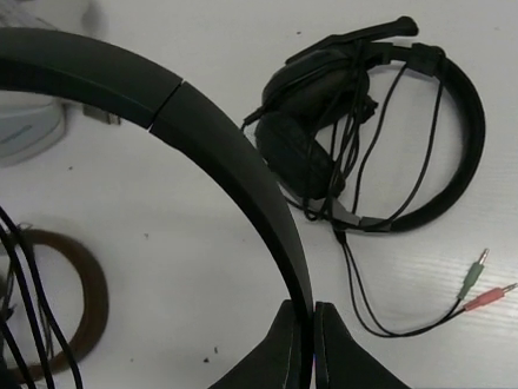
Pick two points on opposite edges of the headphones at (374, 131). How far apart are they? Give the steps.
Actual size ≈ 17.5 cm
Edge pixels: (318, 43), (432, 221)
Apparent size = √((432 - 318)² + (221 - 43)²) = 211 px
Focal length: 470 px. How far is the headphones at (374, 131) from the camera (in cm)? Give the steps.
Depth = focal length · actual size / apparent size = 470 · 17.5 / 211 = 39.0 cm
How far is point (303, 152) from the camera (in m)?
0.357
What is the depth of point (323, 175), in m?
0.361
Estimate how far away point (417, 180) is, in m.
0.402
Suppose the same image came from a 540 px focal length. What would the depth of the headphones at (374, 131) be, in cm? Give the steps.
Depth = focal length · actual size / apparent size = 540 · 17.5 / 211 = 44.8 cm
